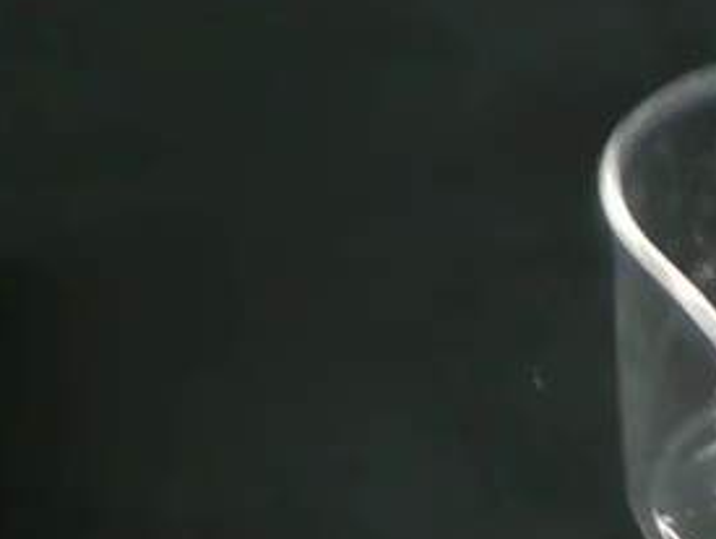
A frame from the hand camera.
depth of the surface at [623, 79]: 358 millimeters
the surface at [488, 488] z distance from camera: 285 millimeters
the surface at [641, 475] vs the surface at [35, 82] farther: the surface at [35, 82]
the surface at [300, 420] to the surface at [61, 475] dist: 46 millimeters
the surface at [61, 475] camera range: 303 millimeters
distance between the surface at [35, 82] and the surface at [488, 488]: 169 millimeters
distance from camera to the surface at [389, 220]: 338 millimeters
